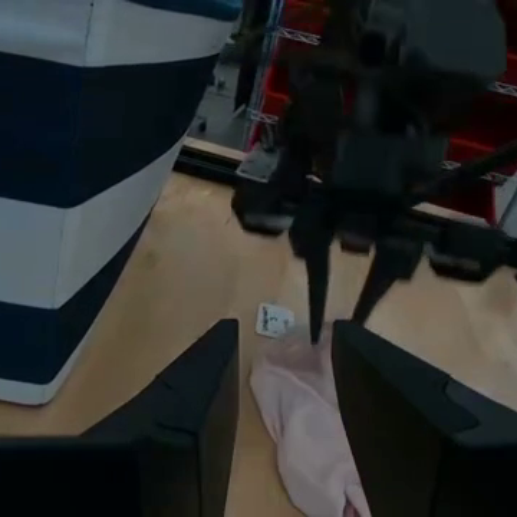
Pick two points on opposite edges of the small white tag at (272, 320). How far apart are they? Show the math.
Actual span ≈ 3.7 cm
Edge pixels: (256, 320), (293, 320)
Span in the image = 293 - 256 = 37 px
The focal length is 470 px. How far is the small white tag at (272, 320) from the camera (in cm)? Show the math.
Depth = focal length * actual span / span in the image = 470 * 3.7 / 37 = 47.0 cm
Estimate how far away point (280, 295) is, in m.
0.48
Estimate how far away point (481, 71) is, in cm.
26.9
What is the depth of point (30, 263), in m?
0.23
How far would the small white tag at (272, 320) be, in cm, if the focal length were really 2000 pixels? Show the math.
Depth = focal length * actual span / span in the image = 2000 * 3.7 / 37 = 200.0 cm
